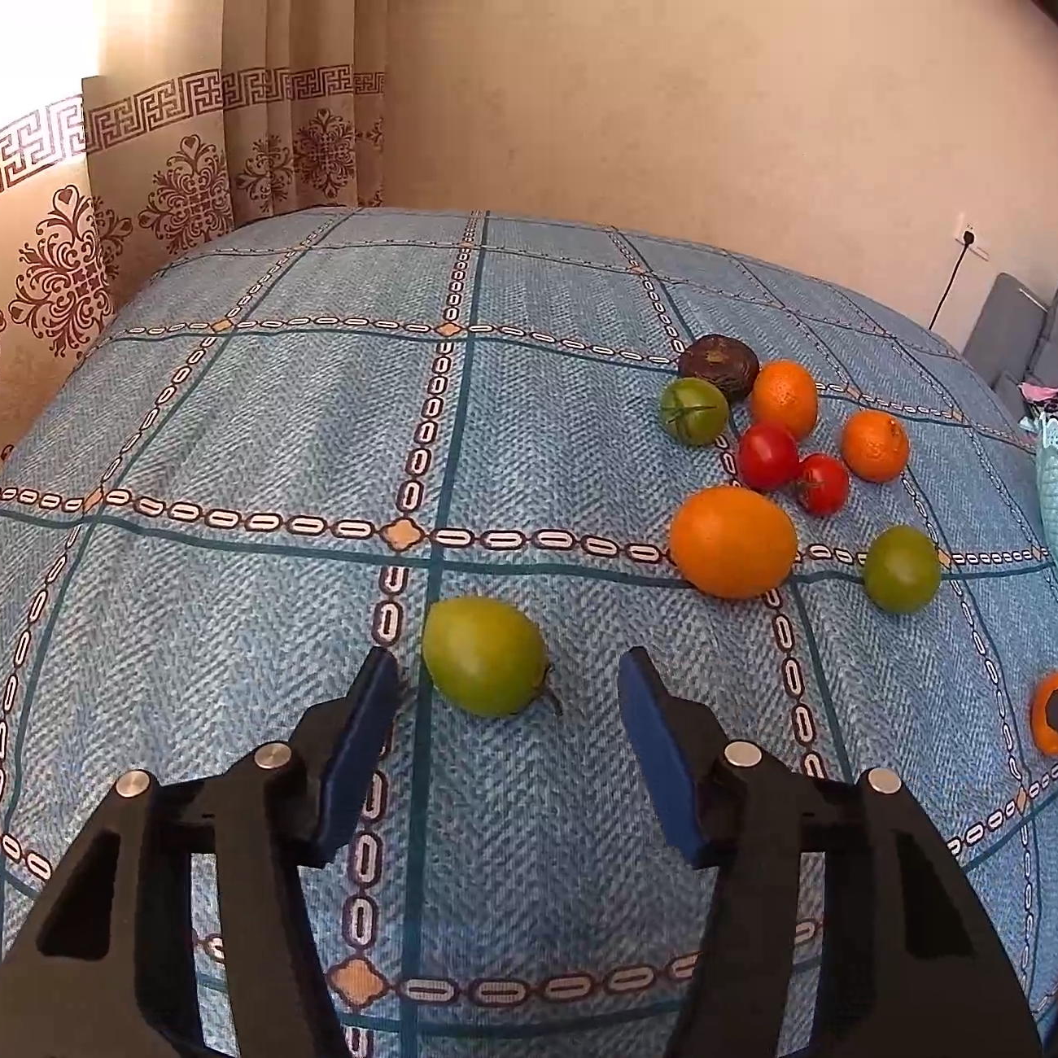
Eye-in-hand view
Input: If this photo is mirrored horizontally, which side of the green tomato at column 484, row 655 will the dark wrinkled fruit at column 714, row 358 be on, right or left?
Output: Left
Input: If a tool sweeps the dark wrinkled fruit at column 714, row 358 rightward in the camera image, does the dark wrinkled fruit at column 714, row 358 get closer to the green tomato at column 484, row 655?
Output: No
